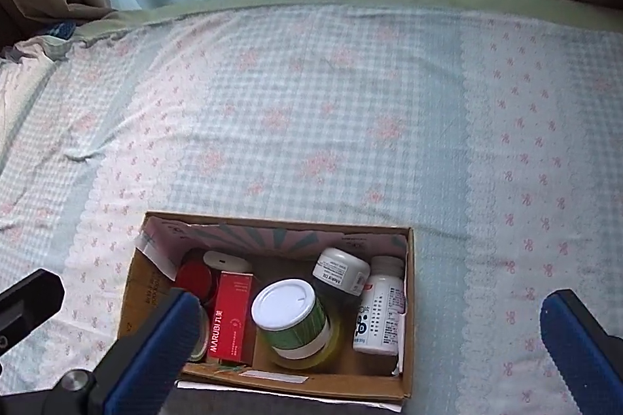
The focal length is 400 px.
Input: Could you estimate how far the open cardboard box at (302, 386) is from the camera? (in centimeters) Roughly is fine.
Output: roughly 33 centimeters
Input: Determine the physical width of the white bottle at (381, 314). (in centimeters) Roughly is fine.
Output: roughly 5 centimeters
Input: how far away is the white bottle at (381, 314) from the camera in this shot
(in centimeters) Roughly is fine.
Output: roughly 40 centimeters
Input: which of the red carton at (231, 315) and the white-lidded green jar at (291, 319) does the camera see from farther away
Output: the red carton
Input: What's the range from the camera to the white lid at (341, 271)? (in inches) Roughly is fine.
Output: roughly 15 inches
